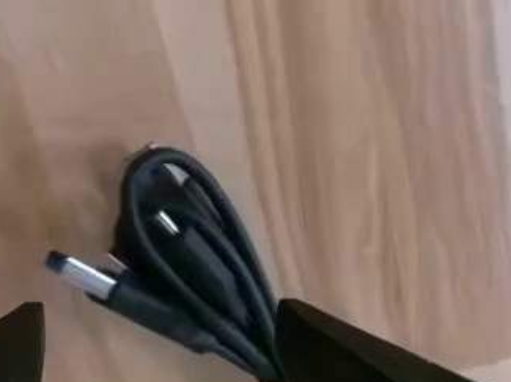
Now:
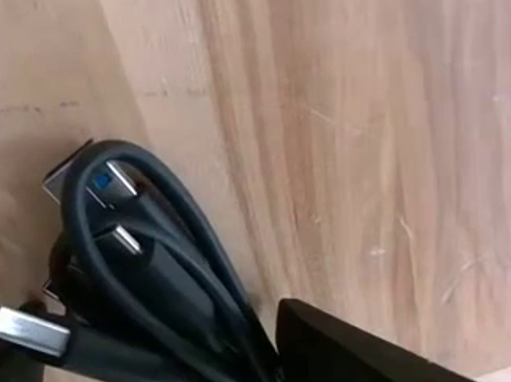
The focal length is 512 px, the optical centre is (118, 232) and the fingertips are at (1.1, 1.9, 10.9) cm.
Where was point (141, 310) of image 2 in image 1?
[173, 276]
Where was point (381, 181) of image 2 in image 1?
[369, 190]
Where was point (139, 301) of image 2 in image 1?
[172, 269]
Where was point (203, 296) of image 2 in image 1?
[227, 272]
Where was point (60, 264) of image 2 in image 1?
[118, 234]
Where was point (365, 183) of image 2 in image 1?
[357, 191]
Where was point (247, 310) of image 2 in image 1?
[263, 287]
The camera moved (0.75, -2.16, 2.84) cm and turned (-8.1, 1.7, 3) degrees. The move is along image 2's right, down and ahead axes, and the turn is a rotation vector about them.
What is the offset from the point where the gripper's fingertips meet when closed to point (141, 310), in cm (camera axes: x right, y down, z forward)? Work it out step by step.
In image 1: (173, 276)
Lens distortion: small
Without the rotation = (173, 276) rotated by (8.1, -1.7, -3) degrees = (158, 201)
Disparity in y = 201 - 310 = -109 px
Pixels from centre = 201 - 232 = -31 px
Depth = (focal length * move down - pixels from centre * move ahead) / disparity = (512 * (-2.16) - (-31) * 2.84) / (-109) = (-1105.92 - (-88.04)) / (-109) = -1017.88 / (-109) = 9.3 cm
Right of the camera = (x - centre x) * depth / focal length = (141 - 118) * 9.3 / 512 = 0.4 cm
Down from the camera = (y - centre y) * depth / focal length = (310 - 232) * 9.3 / 512 = 1.4 cm
From the fingertips = (right, down, depth) - fingertips = (0.4, 1.4, 9.3) - (1.1, 1.9, 10.9) = (-0.7, -0.5, -1.6) cm
Is that point where the fingertips would close? yes
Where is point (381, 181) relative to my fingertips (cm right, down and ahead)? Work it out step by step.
In image 1: (369, 190)
Lens distortion: small
Without the rotation = (369, 190) rotated by (8.1, -1.7, -3) degrees = (352, 104)
Disparity in y = 104 - 181 = -77 px
Pixels from centre = 104 - 232 = -128 px
Depth = (focal length * move down - pixels from centre * move ahead) / disparity = (512 * (-2.16) - (-128) * 2.84) / (-77) = (-1105.92 - (-363.52)) / (-77) = -742.4 / (-77) = 9.6 cm
Right of the camera = (x - centre x) * depth / focal length = (381 - 118) * 9.6 / 512 = 4.9 cm
Down from the camera = (y - centre y) * depth / focal length = (181 - 232) * 9.6 / 512 = -1.0 cm
From the fingertips = (right, down, depth) - fingertips = (4.9, -1.0, 9.6) - (1.1, 1.9, 10.9) = (3.8, -2.9, -1.3) cm
Is that point where the fingertips would close? no
